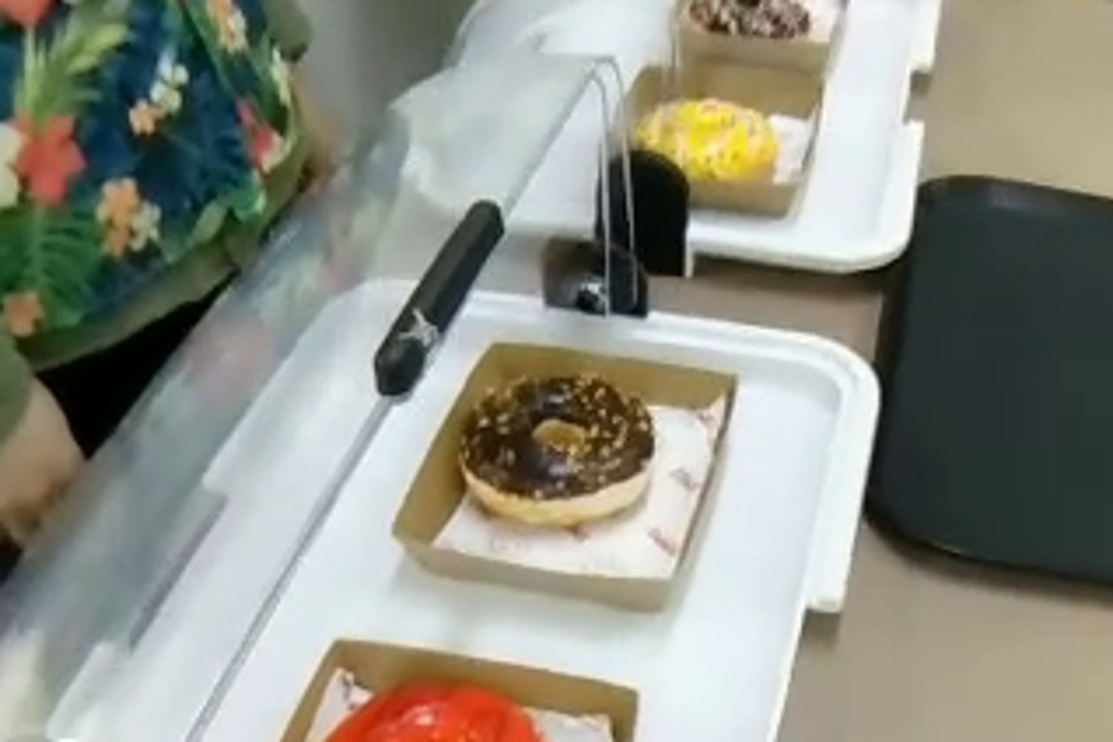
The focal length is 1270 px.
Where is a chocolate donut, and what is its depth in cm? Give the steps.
Position in the image: (558, 449)
Edge pixels: (460, 451), (652, 451)
Size in the image = 652 − 460 = 192 px
True size ≈ 9.0 cm
Distance = focal length × true size / size in the image = 1270 × 9.0 / 192 = 59.5 cm
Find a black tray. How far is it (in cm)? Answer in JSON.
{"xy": [1104, 386], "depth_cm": 65.5}
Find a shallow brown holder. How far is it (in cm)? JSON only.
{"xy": [666, 386], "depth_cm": 63.8}
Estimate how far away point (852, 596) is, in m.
0.561
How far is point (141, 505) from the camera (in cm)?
37.3
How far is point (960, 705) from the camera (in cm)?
51.7
